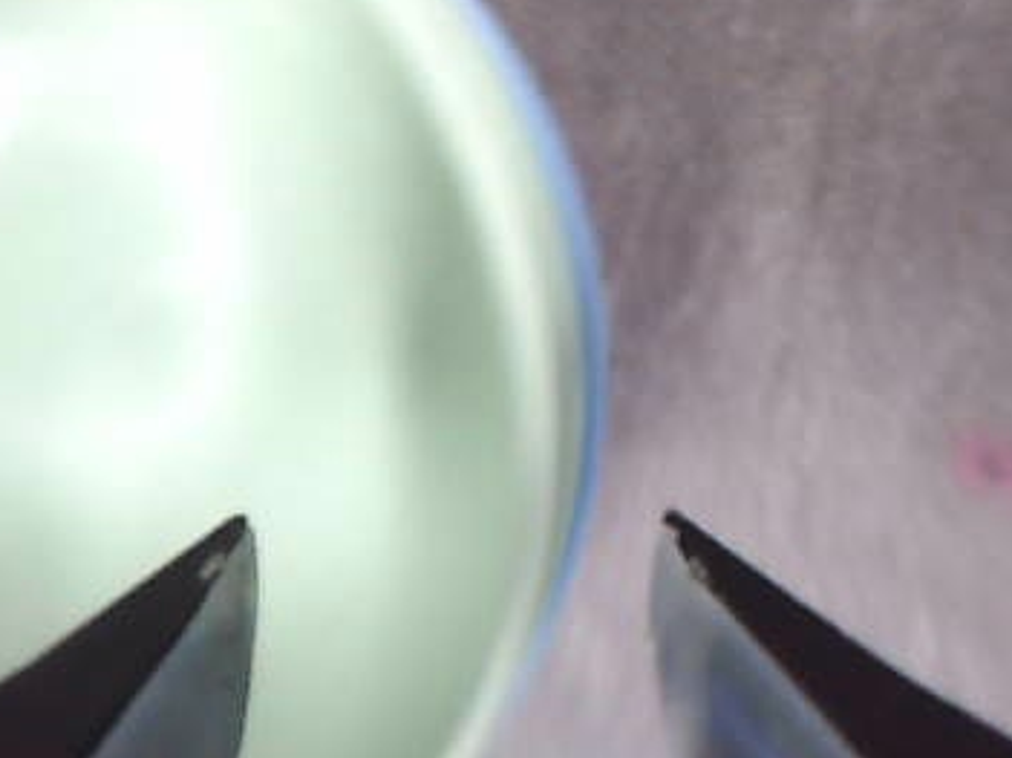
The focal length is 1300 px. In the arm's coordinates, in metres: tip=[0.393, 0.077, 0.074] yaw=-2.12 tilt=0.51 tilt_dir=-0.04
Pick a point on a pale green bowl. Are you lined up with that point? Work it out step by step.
Pale green bowl: at (36, 188)
Where the gripper would land: (510, 525)
Gap right in the image: about -0.079 m
Gap up in the image: about 0.045 m
Image right, in the arm's axes = (cos(yaw), sin(yaw)) = (cos(-2.12), sin(-2.12)) = (-0.522, -0.853)
Image up, in the arm's axes = (-sin(yaw), cos(yaw)) = (0.853, -0.522)
Move = gap right * image right + gap up * image up = -0.079 * (-0.522, -0.853) + 0.045 * (0.853, -0.522) = (0.080, 0.044) m
New position = tip + move = (0.393, 0.077) + (0.080, 0.044) = (0.473, 0.121) m
Distance to move = sqrt(0.080^2 + 0.044^2) = 0.091 m
Lined up (within 0.02 m)? 0.091 >= 0.02, so no
